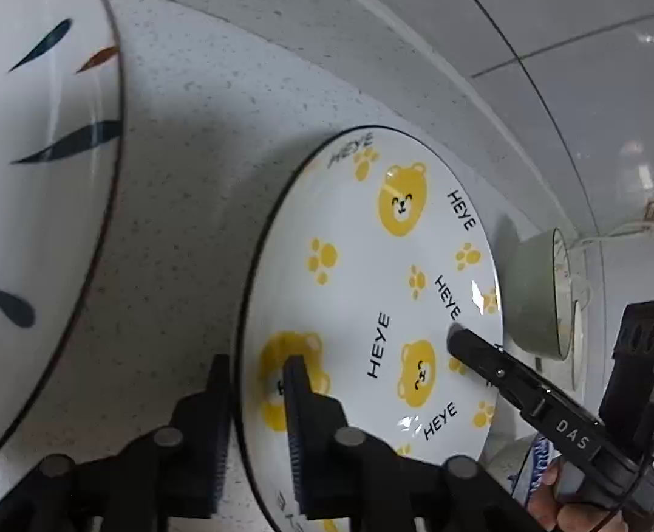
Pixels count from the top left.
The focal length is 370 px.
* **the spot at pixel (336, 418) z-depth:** 9.2cm
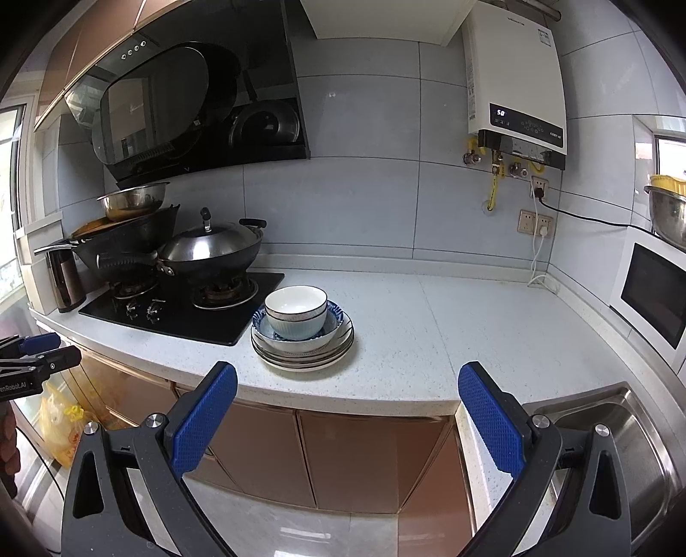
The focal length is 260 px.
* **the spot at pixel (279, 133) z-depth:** 64.0cm
